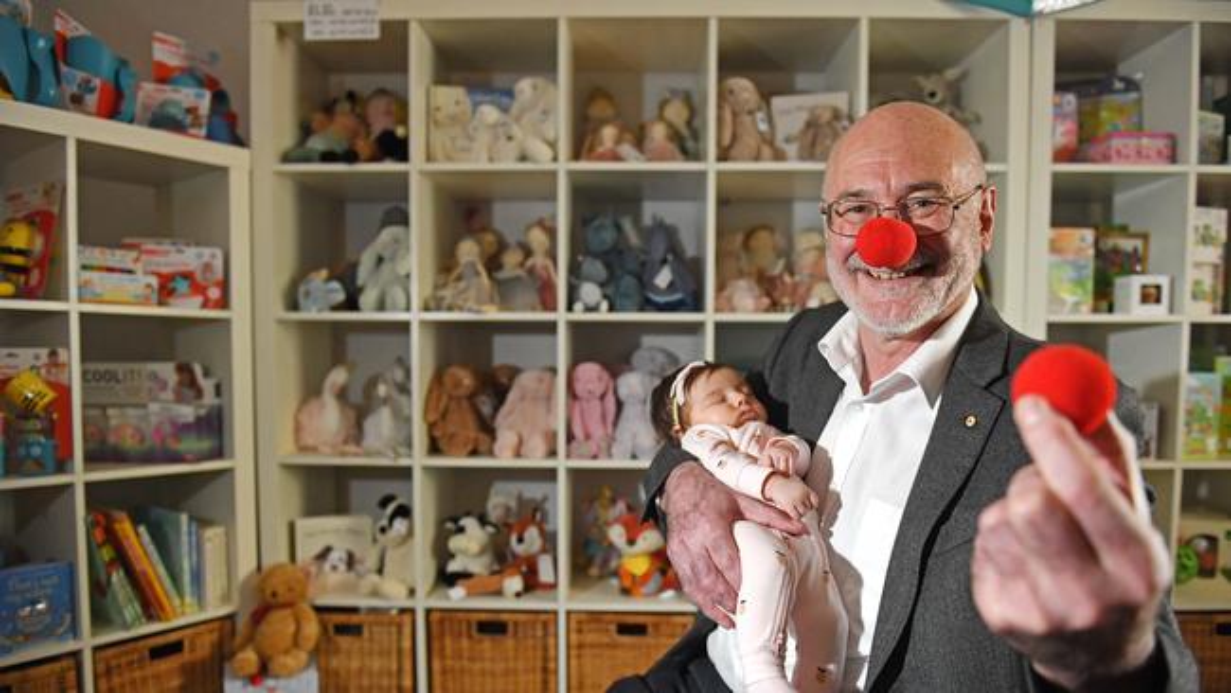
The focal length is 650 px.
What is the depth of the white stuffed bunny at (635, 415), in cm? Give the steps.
Opposite edges: (640, 370), (634, 461)
Actual size ≈ 27.0 cm
Size in the image = √((640 − 634)² + (461 − 370)²) = 91 px
Distance = focal length × actual size / size in the image = 650 × 27.0 / 91 = 192.9 cm
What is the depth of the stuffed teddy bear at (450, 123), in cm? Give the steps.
Opposite edges: (450, 85), (450, 161)
Actual size ≈ 22.1 cm
Size in the image = 161 − 85 = 76 px
Distance = focal length × actual size / size in the image = 650 × 22.1 / 76 = 189.0 cm
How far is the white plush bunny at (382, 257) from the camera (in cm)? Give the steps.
Opposite edges: (392, 204), (392, 311)
Actual size ≈ 31.3 cm
Size in the image = 311 − 204 = 107 px
Distance = focal length × actual size / size in the image = 650 × 31.3 / 107 = 190.1 cm
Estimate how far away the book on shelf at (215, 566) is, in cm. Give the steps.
Opposite edges: (213, 523), (214, 608)
Actual size ≈ 23.4 cm
Size in the image = √((214 − 213)² + (608 − 523)²) = 85 px
Distance = focal length × actual size / size in the image = 650 × 23.4 / 85 = 178.9 cm
